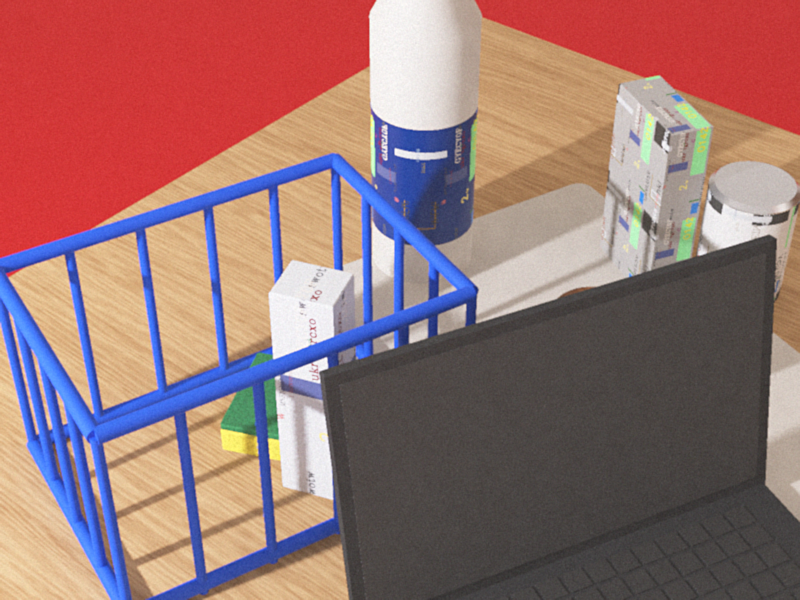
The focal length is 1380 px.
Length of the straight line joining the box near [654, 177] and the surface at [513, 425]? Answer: Approx. 325 millimetres.
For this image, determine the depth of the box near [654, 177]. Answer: Approx. 1107 millimetres.
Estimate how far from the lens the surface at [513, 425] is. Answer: Approx. 869 millimetres.
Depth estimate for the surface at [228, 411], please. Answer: Approx. 1026 millimetres.
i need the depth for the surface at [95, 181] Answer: Approx. 2860 millimetres.
